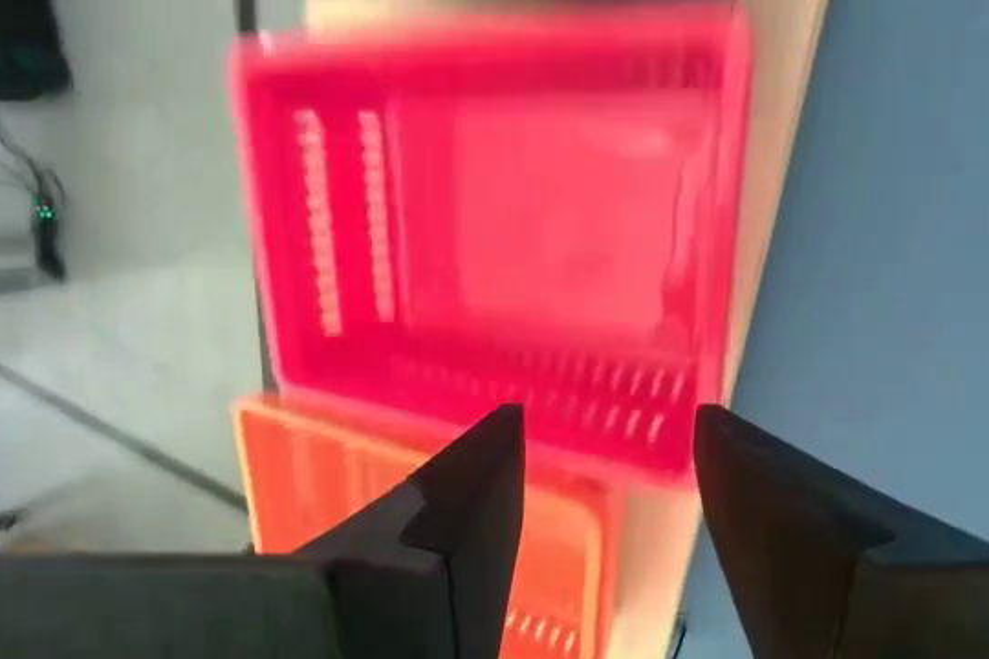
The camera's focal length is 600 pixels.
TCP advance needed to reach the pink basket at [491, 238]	5 in
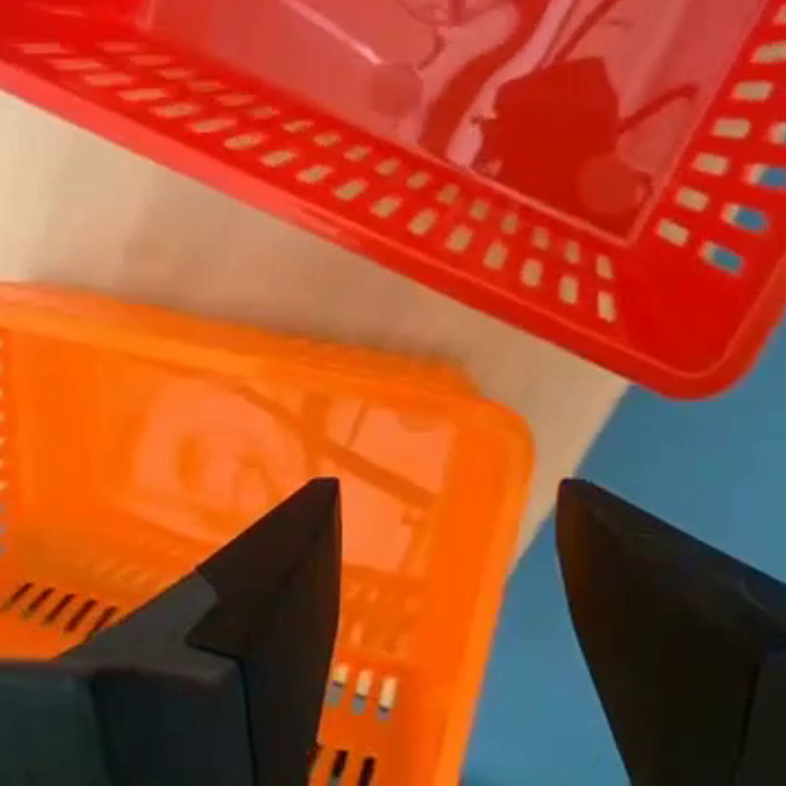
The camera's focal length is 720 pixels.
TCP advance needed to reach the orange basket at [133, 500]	3 in
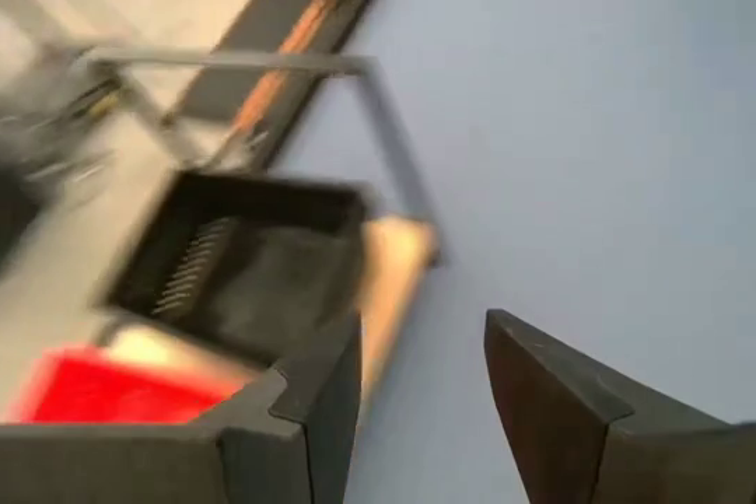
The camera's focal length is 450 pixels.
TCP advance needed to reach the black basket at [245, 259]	8 in
